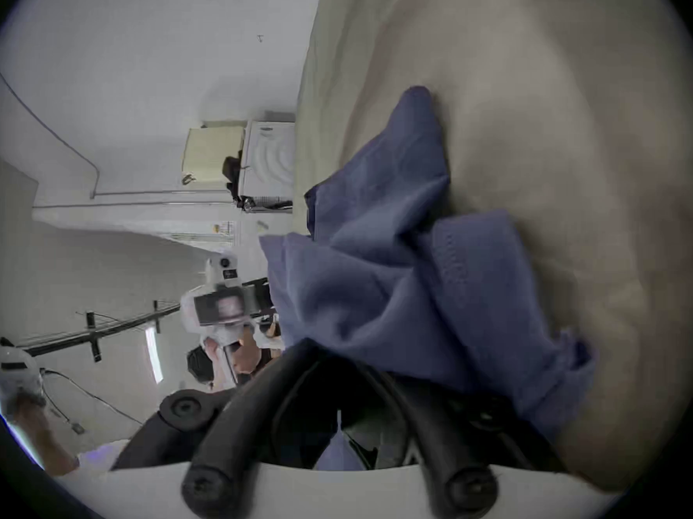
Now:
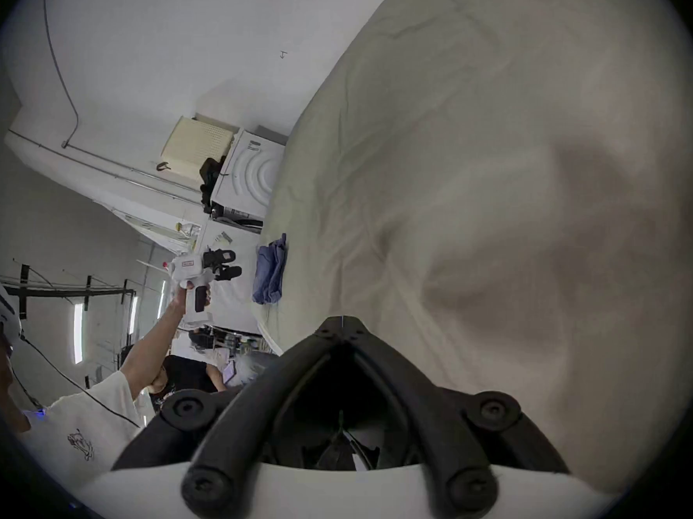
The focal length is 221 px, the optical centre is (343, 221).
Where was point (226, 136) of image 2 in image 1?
[238, 132]
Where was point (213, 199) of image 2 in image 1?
[241, 193]
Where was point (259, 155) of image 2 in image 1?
[273, 139]
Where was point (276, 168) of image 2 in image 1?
[293, 146]
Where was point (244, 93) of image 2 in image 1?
[239, 86]
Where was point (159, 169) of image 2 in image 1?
[185, 183]
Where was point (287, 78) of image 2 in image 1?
[274, 58]
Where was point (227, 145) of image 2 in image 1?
[240, 139]
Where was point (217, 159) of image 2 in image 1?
[235, 156]
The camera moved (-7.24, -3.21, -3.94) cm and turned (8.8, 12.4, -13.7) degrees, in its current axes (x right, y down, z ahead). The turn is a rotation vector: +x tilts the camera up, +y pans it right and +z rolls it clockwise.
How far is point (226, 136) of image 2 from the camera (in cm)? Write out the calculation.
In image 1: (238, 132)
Lens distortion: too large to triangulate
Depth: about 135.9 cm
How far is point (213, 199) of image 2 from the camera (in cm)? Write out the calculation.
In image 1: (241, 193)
Lens distortion: too large to triangulate
Depth: about 109.9 cm
